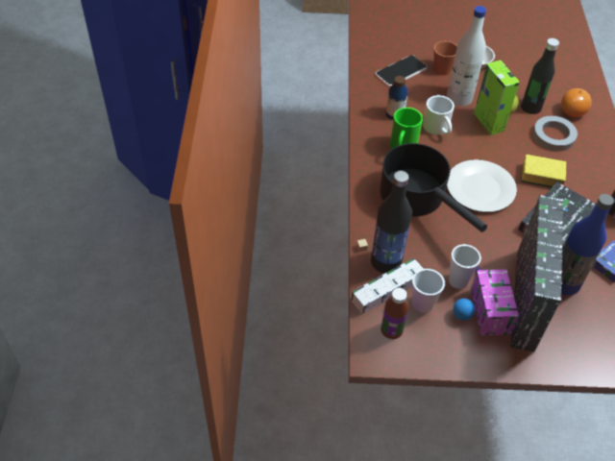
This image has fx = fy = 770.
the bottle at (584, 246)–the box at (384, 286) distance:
0.45 metres
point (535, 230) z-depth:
1.70 metres
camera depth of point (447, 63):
2.26 metres
